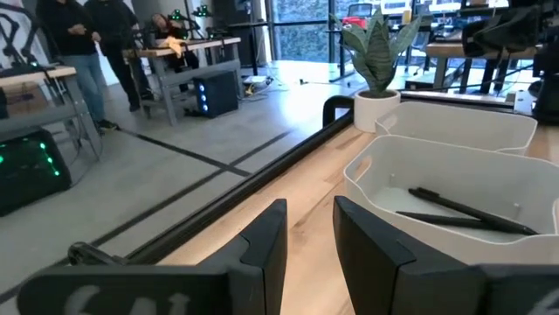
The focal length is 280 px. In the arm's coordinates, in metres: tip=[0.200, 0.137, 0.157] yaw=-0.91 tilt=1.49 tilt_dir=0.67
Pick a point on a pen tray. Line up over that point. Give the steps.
Pen tray: pixel (505, 184)
Going straight down, the gripper lands: below the picture
Error right in the picture ≈ 0.243 m
Error up in the picture ≈ 0.196 m
Picture right, in the arm's axes = (cos(yaw), sin(yaw)) = (cos(-0.91), sin(-0.91)) = (0.614, -0.790)
Picture up, in the arm's axes = (-sin(yaw), cos(yaw)) = (0.790, 0.614)
Move = error right * picture right + error up * picture up = 0.243 * (0.614, -0.790) + 0.196 * (0.790, 0.614) = (0.304, -0.072) m
Target = tip + move = (0.200, 0.137) + (0.304, -0.072) = (0.504, 0.065) m
Length of the move = sqrt(0.304^2 + (-0.072)^2) = 0.312 m
Lined up already (within 0.02 m)? 0.312 >= 0.02, so no
